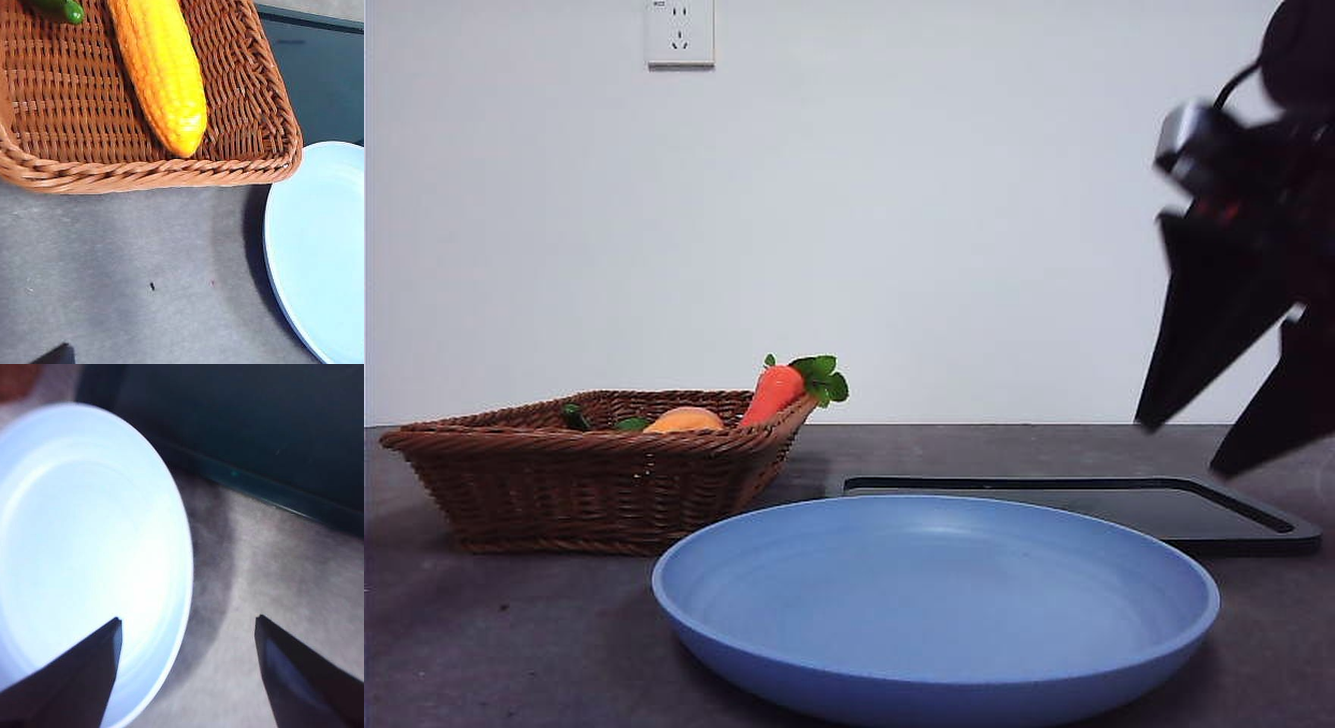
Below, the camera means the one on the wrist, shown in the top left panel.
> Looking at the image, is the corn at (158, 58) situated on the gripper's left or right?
Left
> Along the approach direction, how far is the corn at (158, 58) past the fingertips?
22.0 centimeters
